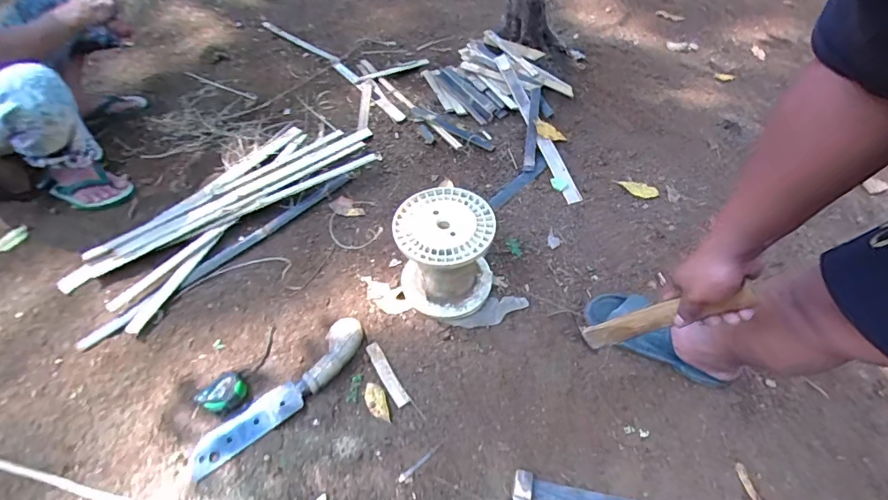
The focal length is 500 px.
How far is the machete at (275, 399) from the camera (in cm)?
92.3
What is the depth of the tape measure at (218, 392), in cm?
93.3
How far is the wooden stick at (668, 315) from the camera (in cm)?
64.6
